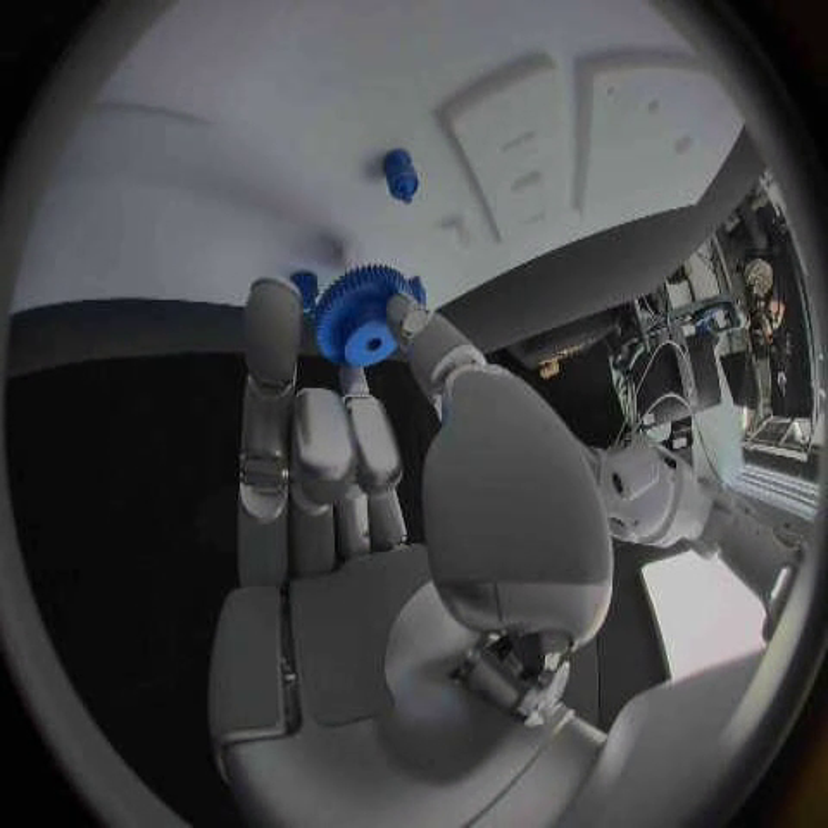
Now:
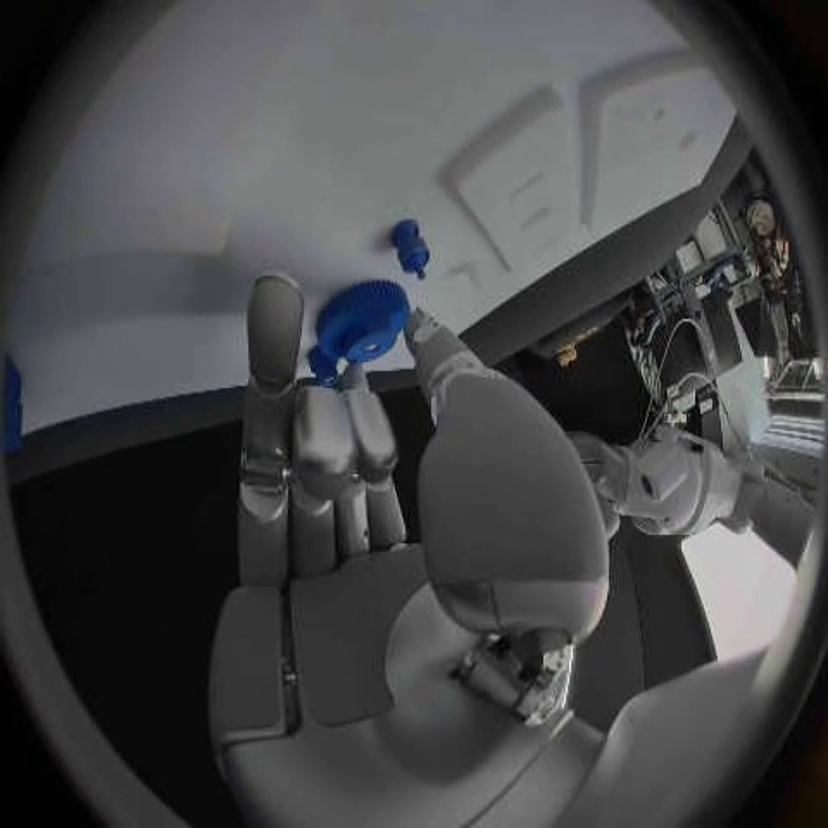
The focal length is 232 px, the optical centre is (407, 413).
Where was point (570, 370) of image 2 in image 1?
[551, 382]
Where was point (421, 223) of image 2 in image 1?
[413, 155]
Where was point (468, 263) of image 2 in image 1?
[458, 216]
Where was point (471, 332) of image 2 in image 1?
[458, 307]
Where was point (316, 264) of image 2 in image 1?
[307, 176]
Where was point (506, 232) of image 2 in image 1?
[496, 188]
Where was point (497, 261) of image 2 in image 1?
[487, 224]
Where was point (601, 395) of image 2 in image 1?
[578, 412]
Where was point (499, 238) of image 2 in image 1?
[489, 193]
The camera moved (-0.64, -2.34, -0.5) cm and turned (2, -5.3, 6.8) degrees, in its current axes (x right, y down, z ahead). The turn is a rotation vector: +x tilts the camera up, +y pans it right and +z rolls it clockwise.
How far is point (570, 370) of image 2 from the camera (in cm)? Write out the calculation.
In image 1: (551, 382)
Lens distortion: too large to triangulate
Depth by eye ≈ 214.0 cm
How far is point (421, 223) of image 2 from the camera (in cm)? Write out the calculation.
In image 1: (413, 155)
Lens distortion: too large to triangulate
Depth by eye ≈ 9.0 cm
